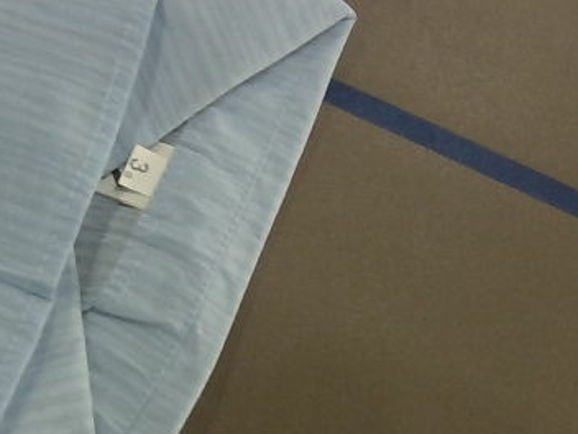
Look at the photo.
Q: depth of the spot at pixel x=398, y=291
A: That's 10.2 inches.
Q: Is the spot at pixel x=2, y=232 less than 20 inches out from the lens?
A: Yes.
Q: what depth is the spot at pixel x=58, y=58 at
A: That's 10.1 inches.
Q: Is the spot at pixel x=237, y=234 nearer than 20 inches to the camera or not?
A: Yes.
